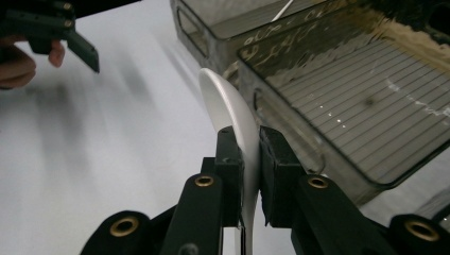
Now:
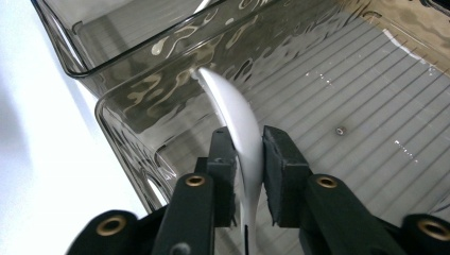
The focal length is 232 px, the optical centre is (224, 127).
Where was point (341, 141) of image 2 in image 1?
[368, 108]
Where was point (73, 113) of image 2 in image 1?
[182, 82]
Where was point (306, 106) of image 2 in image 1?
[343, 87]
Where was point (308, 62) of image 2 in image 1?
[343, 63]
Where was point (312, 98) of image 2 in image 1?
[347, 83]
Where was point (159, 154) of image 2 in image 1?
hidden
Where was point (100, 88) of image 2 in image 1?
[231, 50]
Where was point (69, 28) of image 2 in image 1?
[179, 34]
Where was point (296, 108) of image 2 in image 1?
[336, 88]
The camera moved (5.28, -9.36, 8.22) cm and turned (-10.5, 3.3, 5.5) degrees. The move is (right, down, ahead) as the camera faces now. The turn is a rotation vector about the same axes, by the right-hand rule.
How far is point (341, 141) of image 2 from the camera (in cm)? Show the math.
Same point in image 1: (368, 108)
Lens distortion: small
Corrected for the turn = (368, 108) rotated by (10.5, -3.3, -5.5) degrees = (351, 52)
Parallax in y = 52 − 141 = -89 px
Pixels from centre = 52 − 127 = -75 px
Depth = (focal length × move down − pixels from centre × move ahead) / parallax = (232 × (-9.36) − (-75) × 8.22) / (-89) = (-2171.52 − (-616.5)) / (-89) = -1555.02 / (-89) = 17.5 cm
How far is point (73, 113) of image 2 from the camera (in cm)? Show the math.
Same point in image 1: (182, 82)
Lens distortion: small
Corrected for the turn = (182, 82) rotated by (10.5, -3.3, -5.5) degrees = (159, 40)
Parallax in x = 159 − 73 = 86 px
Pixels from centre = 159 − 224 = -65 px
Depth = (focal length × move right − pixels from centre × move ahead) / parallax = (232 × 5.28 − (-65) × 8.22) / 86 = (1224.96 − (-534.3)) / 86 = 1759.26 / 86 = 20.5 cm
